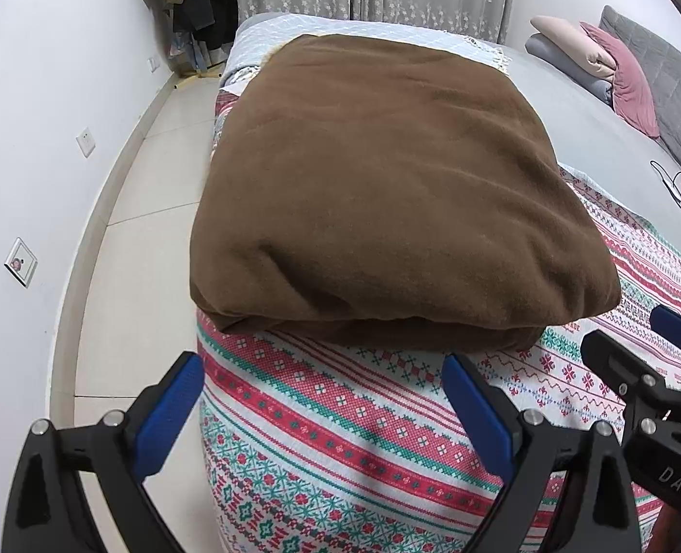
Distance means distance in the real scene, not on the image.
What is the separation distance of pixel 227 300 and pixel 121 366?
743 millimetres

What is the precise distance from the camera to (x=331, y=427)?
0.575ft

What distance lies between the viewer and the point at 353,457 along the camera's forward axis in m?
0.165

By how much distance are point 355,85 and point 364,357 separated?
21.3 cm

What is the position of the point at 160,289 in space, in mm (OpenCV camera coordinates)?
(-510, 36, 732)

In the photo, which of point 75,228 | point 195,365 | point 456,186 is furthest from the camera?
point 75,228

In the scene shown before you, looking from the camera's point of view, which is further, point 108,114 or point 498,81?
point 108,114

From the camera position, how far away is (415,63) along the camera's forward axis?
22.8cm

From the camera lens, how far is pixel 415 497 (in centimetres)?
15.1

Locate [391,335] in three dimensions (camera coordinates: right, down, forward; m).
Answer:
(0.032, 0.038, 0.185)

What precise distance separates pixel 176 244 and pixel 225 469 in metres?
0.811

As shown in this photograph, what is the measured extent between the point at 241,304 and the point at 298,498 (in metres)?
0.128

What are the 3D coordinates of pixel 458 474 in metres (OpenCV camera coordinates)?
(0.083, 0.135, 0.159)

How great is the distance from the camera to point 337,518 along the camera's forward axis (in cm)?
14.1

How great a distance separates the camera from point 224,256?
0.145 metres

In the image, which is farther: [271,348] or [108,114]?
[108,114]

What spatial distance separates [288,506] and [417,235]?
17.7cm

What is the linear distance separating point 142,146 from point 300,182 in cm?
146.8

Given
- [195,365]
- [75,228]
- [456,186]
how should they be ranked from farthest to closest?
[75,228]
[456,186]
[195,365]

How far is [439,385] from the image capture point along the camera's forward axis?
19.5 cm

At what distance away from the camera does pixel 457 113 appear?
18.8cm

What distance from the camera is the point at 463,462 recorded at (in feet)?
0.536

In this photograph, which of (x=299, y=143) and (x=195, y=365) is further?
(x=299, y=143)
